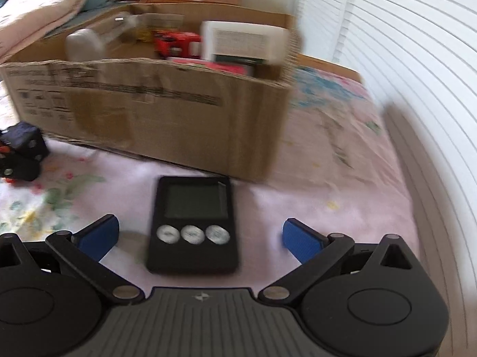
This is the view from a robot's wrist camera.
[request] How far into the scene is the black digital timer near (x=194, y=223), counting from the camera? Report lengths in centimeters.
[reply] approximately 14.7 centimeters
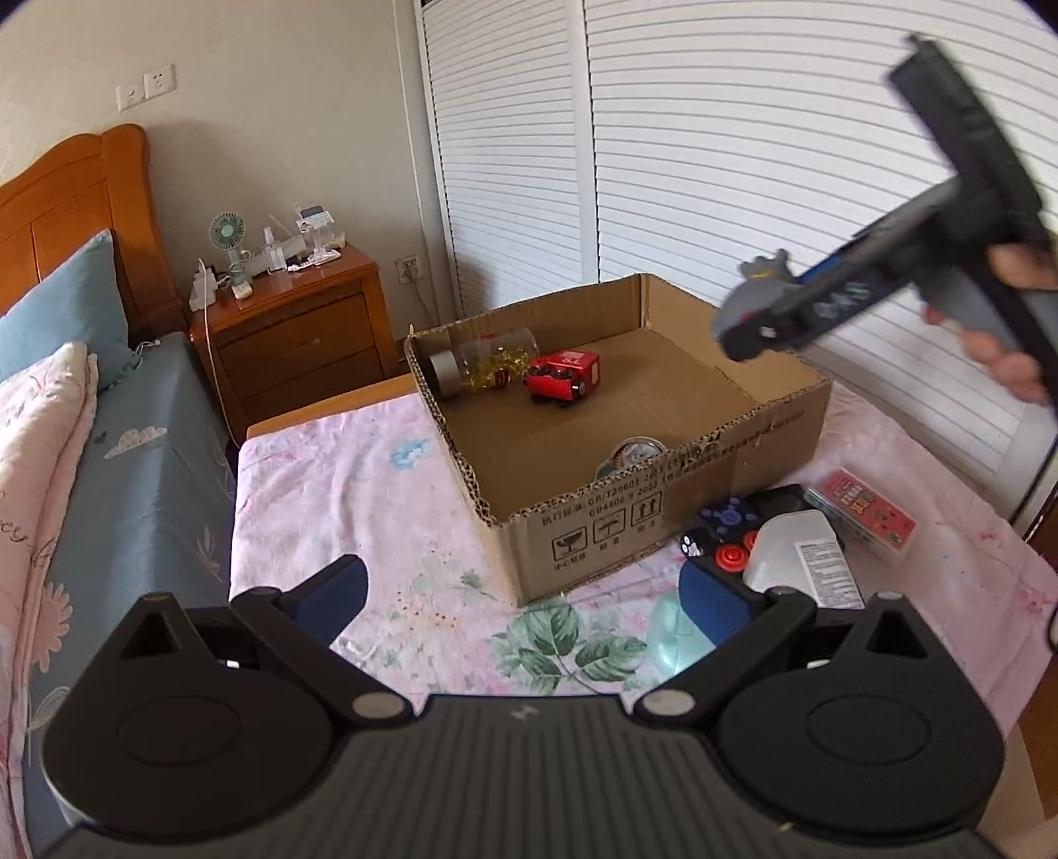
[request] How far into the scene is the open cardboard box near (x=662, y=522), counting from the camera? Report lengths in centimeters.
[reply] approximately 28.6 centimeters
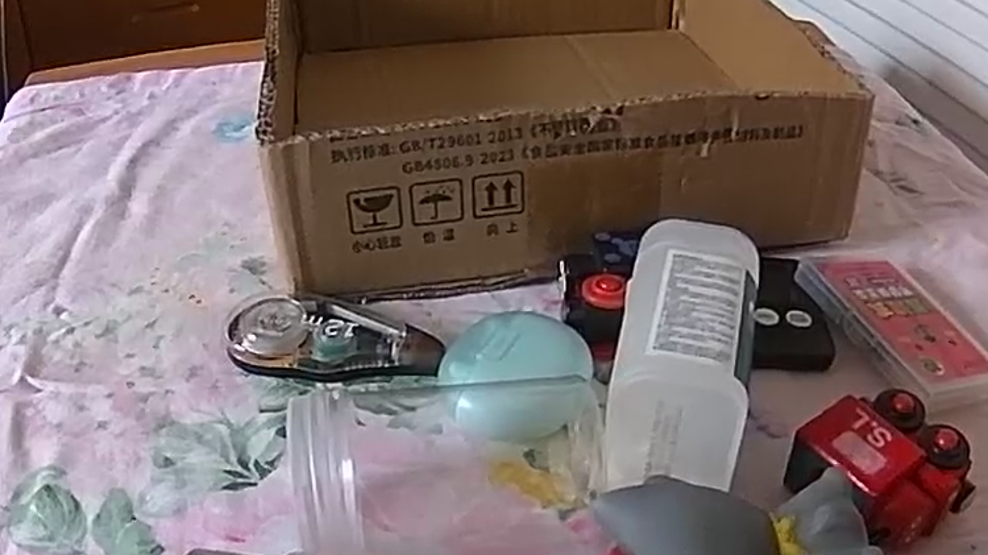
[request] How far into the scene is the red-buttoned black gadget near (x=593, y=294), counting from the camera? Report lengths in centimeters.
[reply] approximately 35.8 centimeters
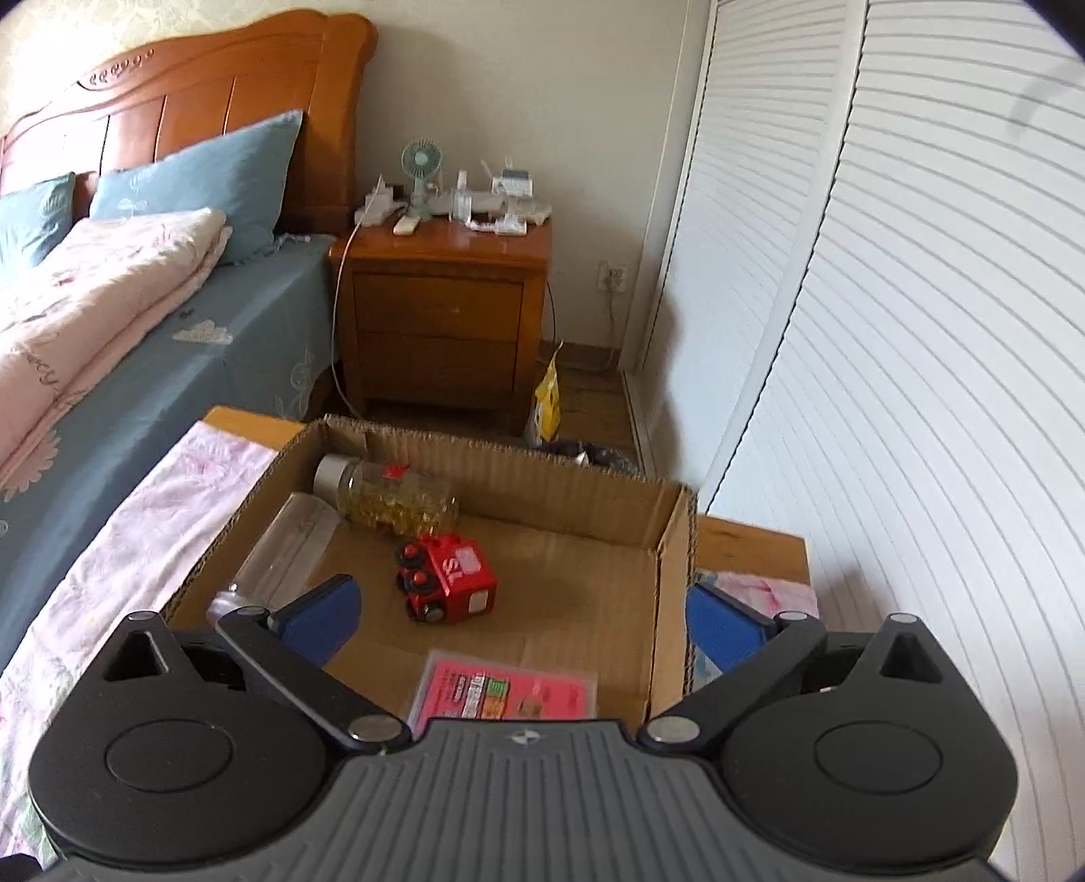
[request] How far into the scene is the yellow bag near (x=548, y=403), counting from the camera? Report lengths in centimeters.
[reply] approximately 98.8 centimeters
